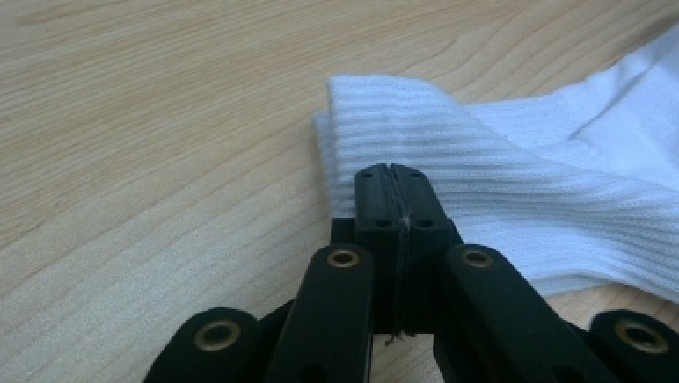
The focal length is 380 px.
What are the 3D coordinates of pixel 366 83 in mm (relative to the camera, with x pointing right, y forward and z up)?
(7, 100, 29)

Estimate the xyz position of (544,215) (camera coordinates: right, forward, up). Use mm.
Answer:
(56, 101, -6)

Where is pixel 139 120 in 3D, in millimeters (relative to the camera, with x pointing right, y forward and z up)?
(-71, 137, 25)

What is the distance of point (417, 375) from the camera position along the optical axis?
102 millimetres

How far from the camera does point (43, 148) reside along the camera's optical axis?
0.131m

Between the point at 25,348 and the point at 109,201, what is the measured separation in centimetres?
4.4

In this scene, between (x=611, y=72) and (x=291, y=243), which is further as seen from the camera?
(x=611, y=72)

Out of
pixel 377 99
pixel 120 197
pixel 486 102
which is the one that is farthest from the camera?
pixel 486 102

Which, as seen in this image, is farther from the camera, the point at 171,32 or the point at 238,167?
the point at 171,32

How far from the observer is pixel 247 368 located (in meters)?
0.055

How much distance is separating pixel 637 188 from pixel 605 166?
0.018 m

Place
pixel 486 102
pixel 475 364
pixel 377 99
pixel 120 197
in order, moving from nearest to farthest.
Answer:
pixel 475 364
pixel 377 99
pixel 120 197
pixel 486 102

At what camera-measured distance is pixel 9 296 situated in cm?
10.9

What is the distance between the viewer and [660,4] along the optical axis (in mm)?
180

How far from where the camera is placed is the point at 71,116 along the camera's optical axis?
5.38 inches

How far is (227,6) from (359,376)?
16.5 centimetres

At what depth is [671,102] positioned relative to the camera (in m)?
0.128

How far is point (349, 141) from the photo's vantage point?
10.1 cm

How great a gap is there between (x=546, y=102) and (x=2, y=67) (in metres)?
0.202

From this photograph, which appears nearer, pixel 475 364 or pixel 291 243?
pixel 475 364

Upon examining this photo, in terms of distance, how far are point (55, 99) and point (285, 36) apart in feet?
0.290

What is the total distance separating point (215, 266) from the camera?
0.114m

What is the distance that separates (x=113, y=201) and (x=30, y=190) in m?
0.026
